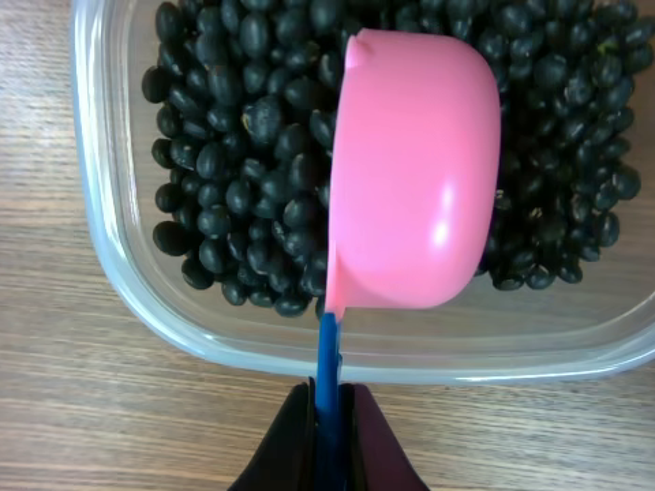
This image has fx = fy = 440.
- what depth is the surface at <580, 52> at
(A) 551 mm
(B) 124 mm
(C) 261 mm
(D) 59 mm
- (B) 124 mm
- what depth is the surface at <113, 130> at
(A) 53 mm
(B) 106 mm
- (B) 106 mm
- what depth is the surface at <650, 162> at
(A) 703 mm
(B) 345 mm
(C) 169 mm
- (C) 169 mm
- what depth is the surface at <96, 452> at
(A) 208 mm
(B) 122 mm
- (A) 208 mm
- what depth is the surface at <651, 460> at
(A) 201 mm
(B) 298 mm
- (A) 201 mm
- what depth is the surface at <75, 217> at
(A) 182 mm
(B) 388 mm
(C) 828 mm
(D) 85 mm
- (A) 182 mm
